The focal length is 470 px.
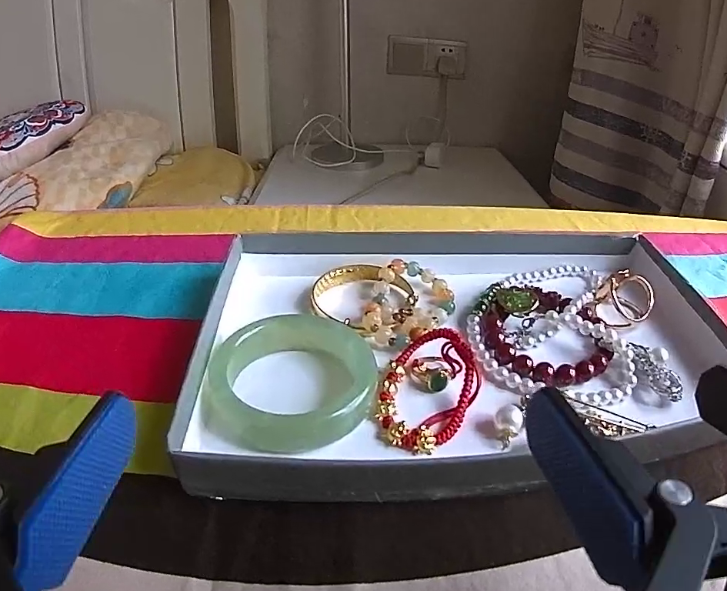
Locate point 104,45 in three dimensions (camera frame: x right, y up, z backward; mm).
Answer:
(-574, 553, -832)

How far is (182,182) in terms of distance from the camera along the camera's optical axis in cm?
82.2

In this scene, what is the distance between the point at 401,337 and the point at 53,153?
0.82 metres

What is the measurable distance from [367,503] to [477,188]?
0.73 meters

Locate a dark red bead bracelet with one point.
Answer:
[549, 360]

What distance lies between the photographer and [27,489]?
0.06 m

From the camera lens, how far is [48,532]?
2.42 inches

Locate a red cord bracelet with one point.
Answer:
[430, 395]

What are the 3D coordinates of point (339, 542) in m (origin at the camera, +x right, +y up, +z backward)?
(-0.007, -0.092, -0.159)

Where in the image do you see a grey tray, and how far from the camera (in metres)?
[334,479], 0.161 metres

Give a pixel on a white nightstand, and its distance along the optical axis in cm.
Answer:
[411,179], 84.1 cm

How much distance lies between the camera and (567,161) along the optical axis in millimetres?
766

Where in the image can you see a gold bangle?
(345, 291)

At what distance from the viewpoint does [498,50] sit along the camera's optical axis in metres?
0.91

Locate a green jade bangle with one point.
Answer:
(291, 383)

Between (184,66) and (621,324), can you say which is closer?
(621,324)

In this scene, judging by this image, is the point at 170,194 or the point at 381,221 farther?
the point at 170,194

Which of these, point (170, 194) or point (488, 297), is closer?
point (488, 297)

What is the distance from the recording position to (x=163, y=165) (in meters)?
0.89

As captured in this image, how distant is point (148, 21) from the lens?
814 mm

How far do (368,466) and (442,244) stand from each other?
179 mm

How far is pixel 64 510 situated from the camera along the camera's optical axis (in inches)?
2.70

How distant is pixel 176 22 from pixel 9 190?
0.50 metres
